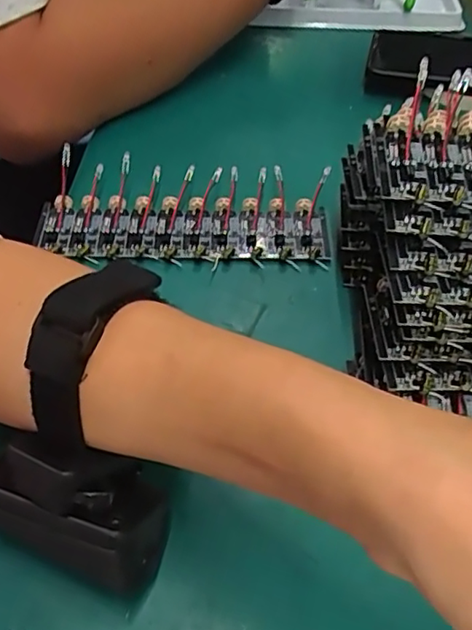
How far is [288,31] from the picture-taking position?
0.535 meters

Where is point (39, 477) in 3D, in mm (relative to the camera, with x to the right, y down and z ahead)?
(-64, 52, 190)

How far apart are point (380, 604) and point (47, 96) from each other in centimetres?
33.9

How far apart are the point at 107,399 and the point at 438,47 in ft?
1.536

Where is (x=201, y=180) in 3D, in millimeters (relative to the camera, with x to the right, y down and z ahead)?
(-21, -82, 353)

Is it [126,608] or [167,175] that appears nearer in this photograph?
[126,608]

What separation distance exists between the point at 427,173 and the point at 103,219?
0.183 metres

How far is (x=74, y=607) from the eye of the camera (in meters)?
0.207

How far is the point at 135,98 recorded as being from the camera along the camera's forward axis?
0.417 m

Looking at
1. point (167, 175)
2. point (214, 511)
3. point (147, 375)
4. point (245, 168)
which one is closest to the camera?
point (147, 375)

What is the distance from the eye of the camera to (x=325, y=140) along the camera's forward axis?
444 mm

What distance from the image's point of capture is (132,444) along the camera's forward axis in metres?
0.186

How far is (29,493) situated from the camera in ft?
0.638

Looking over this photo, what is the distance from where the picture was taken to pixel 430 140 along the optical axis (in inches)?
10.01

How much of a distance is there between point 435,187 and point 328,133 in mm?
223

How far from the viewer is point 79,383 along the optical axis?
18.5 centimetres

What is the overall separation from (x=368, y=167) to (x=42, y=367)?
18.3 cm

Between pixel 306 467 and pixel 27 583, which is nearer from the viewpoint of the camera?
pixel 306 467

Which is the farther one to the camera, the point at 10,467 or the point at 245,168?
the point at 245,168

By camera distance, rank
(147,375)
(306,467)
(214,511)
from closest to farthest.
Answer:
(306,467) → (147,375) → (214,511)

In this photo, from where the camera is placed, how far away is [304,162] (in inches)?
17.44

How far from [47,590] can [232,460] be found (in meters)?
0.099

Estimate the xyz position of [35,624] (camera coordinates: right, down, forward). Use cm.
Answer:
(-6.9, 10.7, 20.3)
